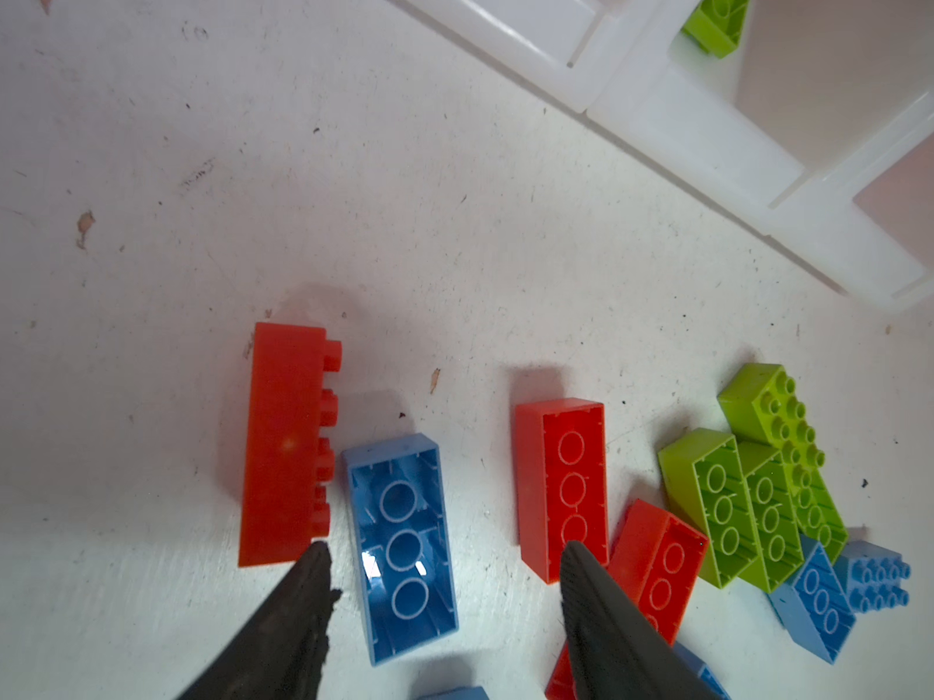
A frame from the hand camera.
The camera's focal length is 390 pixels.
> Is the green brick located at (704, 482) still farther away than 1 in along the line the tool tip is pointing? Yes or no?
Yes.
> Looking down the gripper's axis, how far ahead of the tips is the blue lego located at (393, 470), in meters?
The blue lego located at (393, 470) lies ahead of the gripper tips, along the gripper axis, by 0.042 m.
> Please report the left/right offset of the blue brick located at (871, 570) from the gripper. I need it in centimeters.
In the left-right direction, the blue brick located at (871, 570) is displaced from the claw by 26.8 cm right.
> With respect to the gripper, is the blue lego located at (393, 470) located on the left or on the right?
To bring the tool in line with the blue lego located at (393, 470), nudge it left.
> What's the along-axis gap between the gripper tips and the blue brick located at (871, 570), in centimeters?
Ignoring sideways offset, the blue brick located at (871, 570) is ahead of the fingertips along the gripper's pointing direction by 9.5 cm.
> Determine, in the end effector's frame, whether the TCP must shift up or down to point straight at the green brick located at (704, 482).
In the gripper's own frame, the vertical direction toward the green brick located at (704, 482) is down.
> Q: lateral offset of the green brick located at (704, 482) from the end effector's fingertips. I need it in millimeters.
To be in line with the green brick located at (704, 482), the fingertips should slide 128 mm right.
